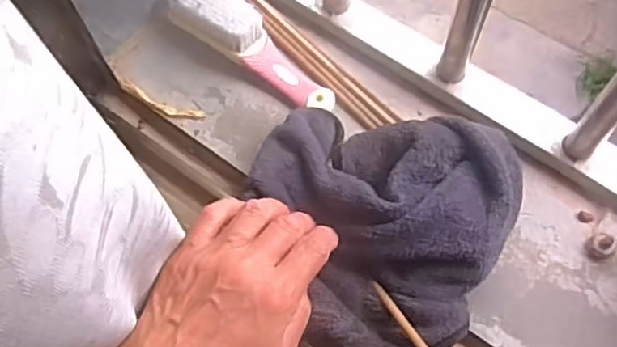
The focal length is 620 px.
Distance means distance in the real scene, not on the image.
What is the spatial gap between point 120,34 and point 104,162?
0.302 m

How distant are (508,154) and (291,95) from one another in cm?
16.5

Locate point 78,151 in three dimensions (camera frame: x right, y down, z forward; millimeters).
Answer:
(-69, -7, 188)

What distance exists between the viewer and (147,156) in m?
0.442

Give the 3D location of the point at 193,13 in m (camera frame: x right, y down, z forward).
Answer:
(-0.088, -0.123, 0.477)

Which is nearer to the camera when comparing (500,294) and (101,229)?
(101,229)

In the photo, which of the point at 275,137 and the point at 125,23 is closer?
the point at 275,137

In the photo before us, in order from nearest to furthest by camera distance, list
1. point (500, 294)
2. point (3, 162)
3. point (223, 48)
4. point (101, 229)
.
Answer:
point (3, 162), point (101, 229), point (500, 294), point (223, 48)

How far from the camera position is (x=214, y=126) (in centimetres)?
47.3

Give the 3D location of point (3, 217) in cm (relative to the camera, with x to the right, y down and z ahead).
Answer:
(-7.1, 1.0, 14.5)

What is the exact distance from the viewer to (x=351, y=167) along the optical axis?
41.7 centimetres

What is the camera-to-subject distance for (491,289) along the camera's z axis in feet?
1.391

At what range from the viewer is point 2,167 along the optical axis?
139 mm

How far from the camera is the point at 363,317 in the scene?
15.26 inches

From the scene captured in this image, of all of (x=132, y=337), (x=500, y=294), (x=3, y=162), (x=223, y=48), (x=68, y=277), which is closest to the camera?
(x=3, y=162)

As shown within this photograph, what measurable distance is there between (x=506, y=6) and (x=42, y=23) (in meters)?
1.653

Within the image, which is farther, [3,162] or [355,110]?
[355,110]

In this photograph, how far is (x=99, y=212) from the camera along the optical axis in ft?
0.703

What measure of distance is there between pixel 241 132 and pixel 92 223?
26.7cm

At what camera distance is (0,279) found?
6.05 inches

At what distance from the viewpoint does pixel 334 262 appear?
0.406 m

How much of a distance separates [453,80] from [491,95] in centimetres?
3.7

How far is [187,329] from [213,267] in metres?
0.035
